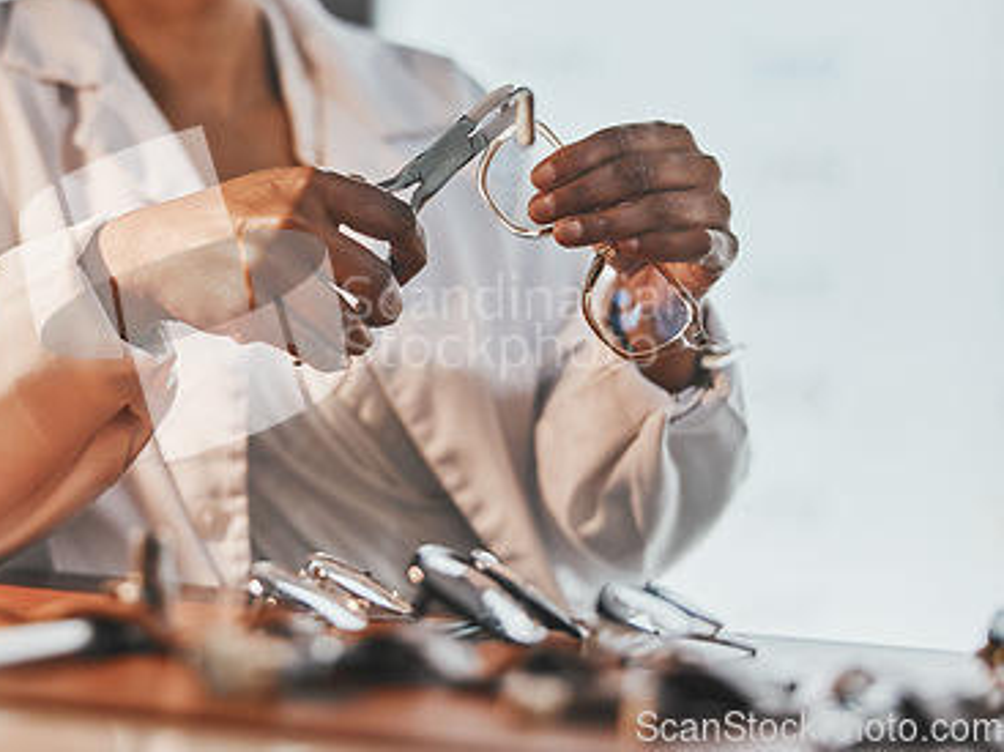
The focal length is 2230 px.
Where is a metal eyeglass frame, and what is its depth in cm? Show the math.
Position in the image: (521, 129)
Edges: (450, 127), (718, 362)
Span in the image = sqrt((718 - 450)^2 + (362 - 127)^2) = 356 px
Real span ≈ 15.8 cm
Depth = focal length * real span / span in the image = 2230 * 15.8 / 356 = 99.0 cm
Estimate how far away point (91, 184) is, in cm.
117.9
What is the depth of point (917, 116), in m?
1.475
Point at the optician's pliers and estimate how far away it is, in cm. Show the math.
Position in the image: (466, 143)
Edges: (384, 190), (532, 94)
Span in the image = sqrt((532 - 384)^2 + (190 - 94)^2) = 176 px
Real span ≈ 7.8 cm
Depth = focal length * real span / span in the image = 2230 * 7.8 / 176 = 98.8 cm
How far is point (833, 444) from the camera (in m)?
1.466
